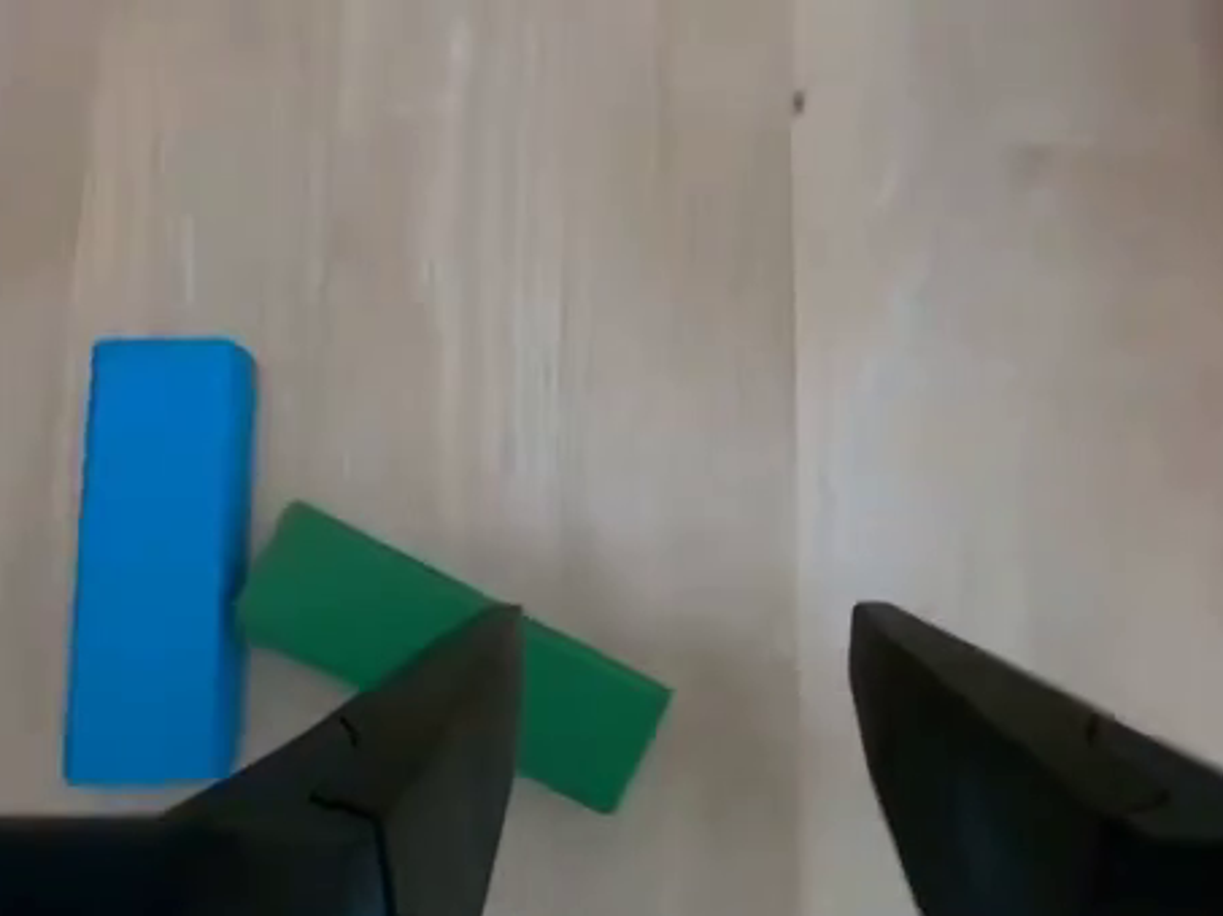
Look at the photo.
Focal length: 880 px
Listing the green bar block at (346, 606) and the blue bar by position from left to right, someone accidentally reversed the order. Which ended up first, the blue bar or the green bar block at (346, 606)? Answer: the green bar block
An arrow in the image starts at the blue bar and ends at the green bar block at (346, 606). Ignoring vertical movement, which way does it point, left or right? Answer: right
